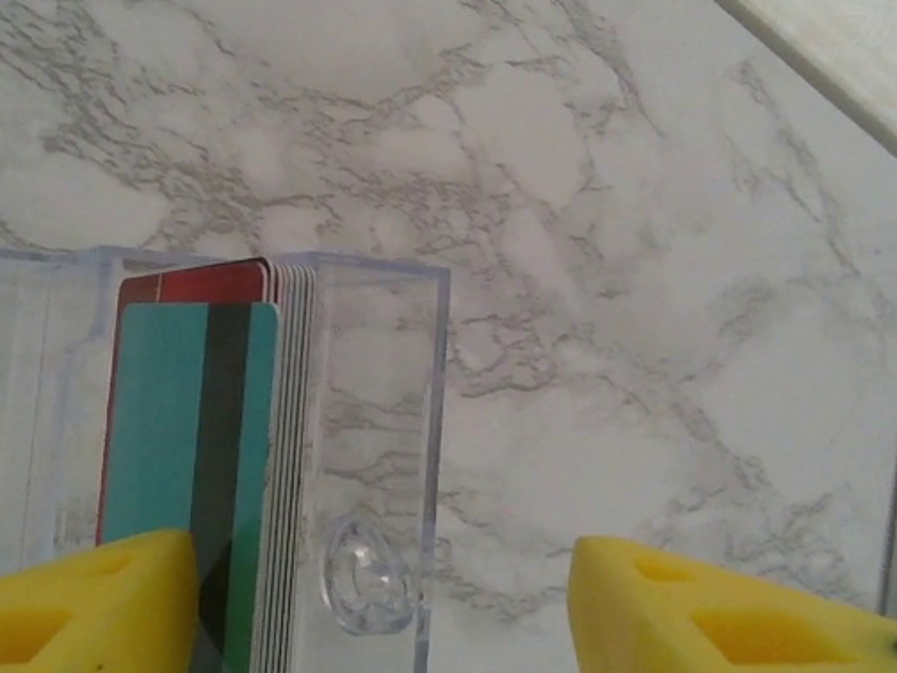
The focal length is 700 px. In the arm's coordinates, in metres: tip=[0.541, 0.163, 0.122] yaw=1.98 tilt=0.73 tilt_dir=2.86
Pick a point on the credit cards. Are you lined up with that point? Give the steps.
Credit cards: pixel (194, 470)
Where the gripper would land if it went straight down: (190, 473)
Offset right in the image ≈ -0.022 m
Offset up in the image ≈ 0.013 m
Image right, in the arm's axes = (cos(yaw), sin(yaw)) = (cos(1.98), sin(1.98)) = (-0.398, 0.917)
Image up, in the arm's axes = (-sin(yaw), cos(yaw)) = (-0.917, -0.398)
Move = offset right × image right + offset up × image up = -0.022 × (-0.398, 0.917) + 0.013 × (-0.917, -0.398) = (-0.003, -0.025) m
New position = tip + move = (0.541, 0.163) + (-0.003, -0.025) = (0.538, 0.138) m
Distance to move = √((-0.003)² + (-0.025)²) = 0.025 m
Lined up (within 0.02 m)? 0.025 ≥ 0.02, so no
